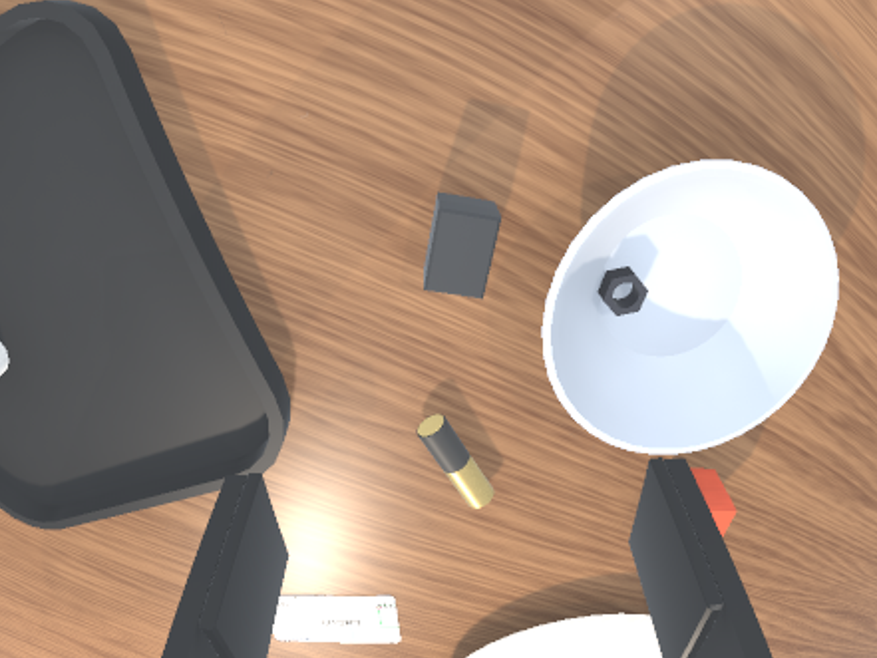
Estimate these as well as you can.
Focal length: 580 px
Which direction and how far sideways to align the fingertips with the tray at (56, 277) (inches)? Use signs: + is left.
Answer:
6.5
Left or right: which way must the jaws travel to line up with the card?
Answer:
left
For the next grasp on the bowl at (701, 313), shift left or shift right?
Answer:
right
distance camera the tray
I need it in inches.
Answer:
7.9
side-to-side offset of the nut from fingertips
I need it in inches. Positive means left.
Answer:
-2.8
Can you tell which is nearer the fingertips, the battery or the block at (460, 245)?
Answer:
block
